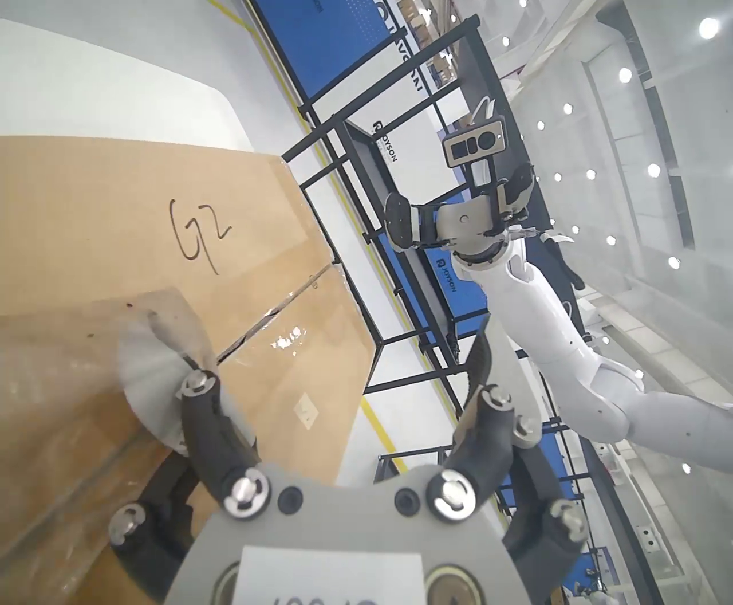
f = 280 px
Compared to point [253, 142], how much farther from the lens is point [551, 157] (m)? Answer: 2.55 metres
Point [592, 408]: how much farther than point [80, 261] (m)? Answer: 0.30 metres
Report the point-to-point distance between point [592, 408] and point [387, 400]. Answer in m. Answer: 1.78 metres
